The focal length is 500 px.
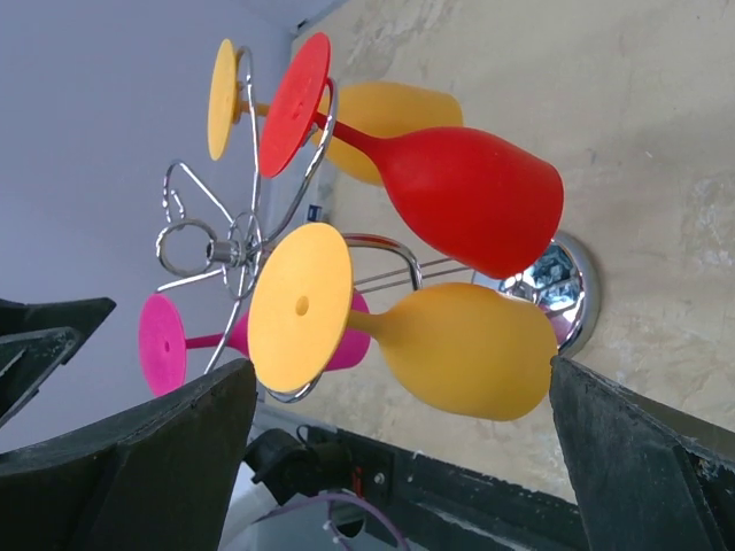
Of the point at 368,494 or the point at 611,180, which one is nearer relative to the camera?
the point at 611,180

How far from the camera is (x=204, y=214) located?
90.3cm

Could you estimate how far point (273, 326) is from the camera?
232 mm

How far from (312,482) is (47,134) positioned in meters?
0.635

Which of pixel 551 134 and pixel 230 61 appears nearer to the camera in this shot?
pixel 230 61

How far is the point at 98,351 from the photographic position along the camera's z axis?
802 mm

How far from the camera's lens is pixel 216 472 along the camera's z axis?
119 millimetres

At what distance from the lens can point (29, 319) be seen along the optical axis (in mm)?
451

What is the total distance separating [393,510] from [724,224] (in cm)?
50.4

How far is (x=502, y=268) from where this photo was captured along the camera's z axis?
12.14 inches

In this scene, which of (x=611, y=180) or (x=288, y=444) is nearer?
(x=611, y=180)

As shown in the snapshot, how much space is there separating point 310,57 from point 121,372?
0.729 m

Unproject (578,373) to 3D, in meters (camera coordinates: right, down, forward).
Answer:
(0.053, 0.025, 0.121)

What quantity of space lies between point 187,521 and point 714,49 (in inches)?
19.62

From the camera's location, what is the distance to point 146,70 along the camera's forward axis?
33.81 inches

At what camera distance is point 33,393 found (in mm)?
390

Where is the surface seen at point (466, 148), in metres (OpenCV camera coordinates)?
(0.055, -0.069, 0.271)

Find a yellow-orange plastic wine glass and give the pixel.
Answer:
[462, 350]
